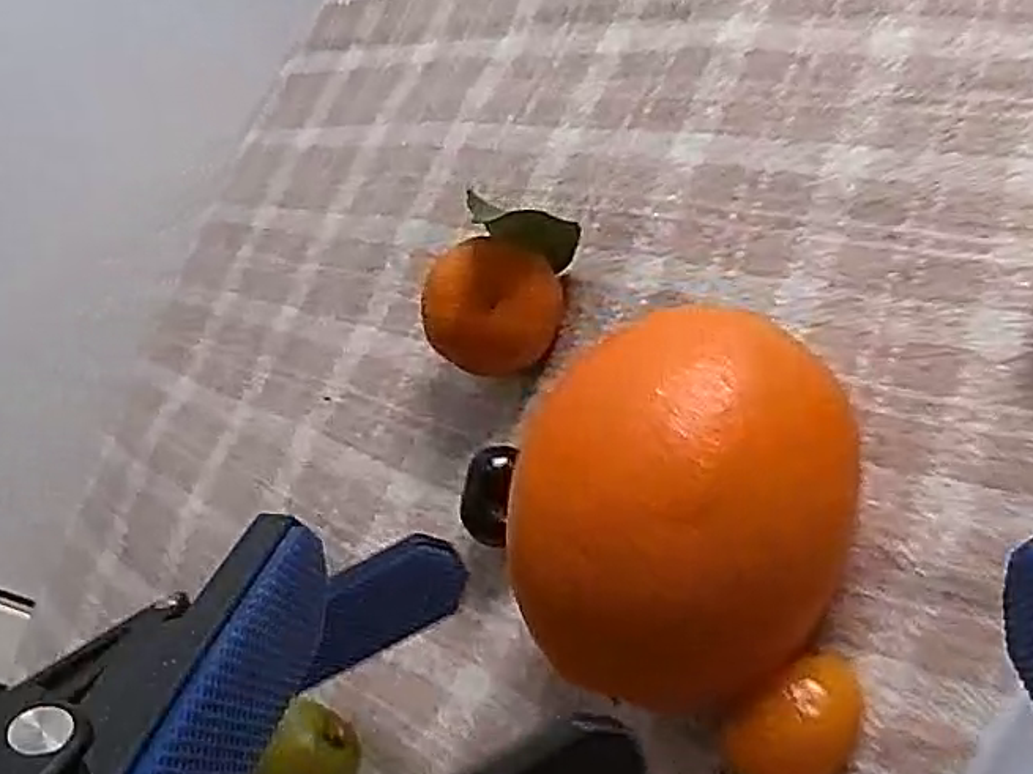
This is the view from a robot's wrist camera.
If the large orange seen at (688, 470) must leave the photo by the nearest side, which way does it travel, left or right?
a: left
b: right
b

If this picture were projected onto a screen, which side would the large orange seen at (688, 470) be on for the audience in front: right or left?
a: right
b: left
a

